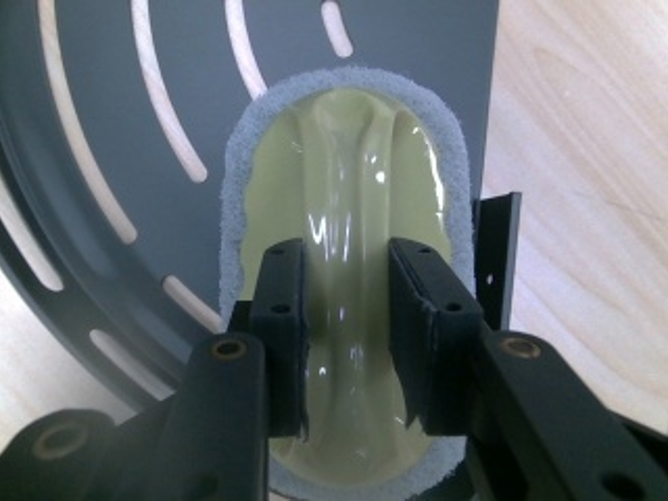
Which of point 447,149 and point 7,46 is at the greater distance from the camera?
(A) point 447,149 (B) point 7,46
(B) point 7,46
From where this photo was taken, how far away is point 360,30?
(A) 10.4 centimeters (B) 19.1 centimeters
(B) 19.1 centimeters
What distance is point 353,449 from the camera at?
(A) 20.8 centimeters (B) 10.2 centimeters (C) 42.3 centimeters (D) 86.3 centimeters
(B) 10.2 centimeters
